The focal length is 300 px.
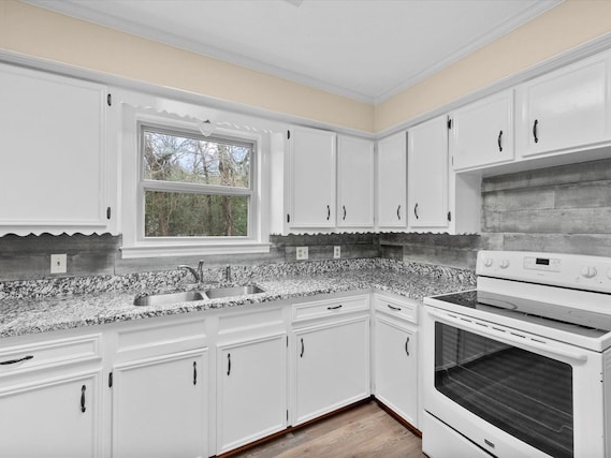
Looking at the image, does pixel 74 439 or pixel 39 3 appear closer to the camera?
pixel 74 439

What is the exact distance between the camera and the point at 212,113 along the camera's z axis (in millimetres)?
2163

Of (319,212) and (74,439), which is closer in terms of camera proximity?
(74,439)

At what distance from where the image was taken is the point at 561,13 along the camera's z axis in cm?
163

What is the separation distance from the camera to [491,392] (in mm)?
1461

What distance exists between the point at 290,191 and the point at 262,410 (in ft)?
4.95

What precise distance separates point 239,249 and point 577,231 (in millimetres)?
2200

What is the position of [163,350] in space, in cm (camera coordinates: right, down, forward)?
(-74, 64, 161)

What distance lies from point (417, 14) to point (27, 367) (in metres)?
2.69

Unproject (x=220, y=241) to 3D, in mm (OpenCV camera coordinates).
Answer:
(-671, 102, 2421)

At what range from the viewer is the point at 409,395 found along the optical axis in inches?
78.4

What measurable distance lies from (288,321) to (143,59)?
75.6 inches

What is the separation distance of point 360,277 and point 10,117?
94.1 inches

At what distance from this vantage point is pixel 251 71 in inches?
91.1

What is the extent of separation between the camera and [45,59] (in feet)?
5.39

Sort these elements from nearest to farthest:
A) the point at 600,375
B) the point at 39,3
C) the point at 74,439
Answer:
the point at 600,375, the point at 74,439, the point at 39,3

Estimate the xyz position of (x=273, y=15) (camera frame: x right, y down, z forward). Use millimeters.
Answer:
(-191, -1280, 1820)

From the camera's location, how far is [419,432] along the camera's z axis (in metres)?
1.94

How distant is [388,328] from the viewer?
2.16 m

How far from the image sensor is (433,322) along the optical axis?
1735mm

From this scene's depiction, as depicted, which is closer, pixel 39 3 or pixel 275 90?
pixel 39 3

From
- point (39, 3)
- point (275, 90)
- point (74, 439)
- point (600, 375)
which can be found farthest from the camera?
point (275, 90)

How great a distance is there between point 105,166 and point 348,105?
2.00 metres
